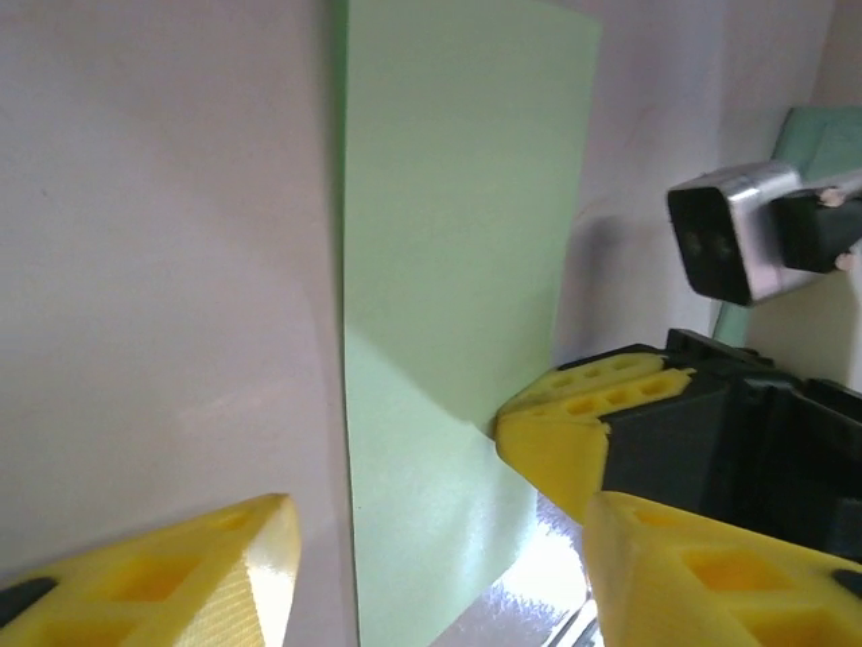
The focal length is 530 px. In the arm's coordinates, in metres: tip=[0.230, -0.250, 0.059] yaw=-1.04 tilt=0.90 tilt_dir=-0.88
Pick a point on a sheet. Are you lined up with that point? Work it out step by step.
Sheet: at (445, 297)
Where the gripper would land if it went straight down: (295, 443)
Gap right in the picture: about 0.052 m
Gap up in the picture: about 0.023 m
Picture right, in the arm's axes = (cos(yaw), sin(yaw)) = (cos(-1.04), sin(-1.04)) = (0.506, -0.862)
Picture up, in the arm's axes = (-sin(yaw), cos(yaw)) = (0.862, 0.506)
Move = gap right * picture right + gap up * picture up = 0.052 * (0.506, -0.862) + 0.023 * (0.862, 0.506) = (0.046, -0.033) m
Goal = tip + move = (0.230, -0.250) + (0.046, -0.033) = (0.276, -0.283) m
Distance to move = sqrt(0.046^2 + (-0.033)^2) = 0.057 m
Lined up (within 0.02 m)? 0.057 >= 0.02, so no
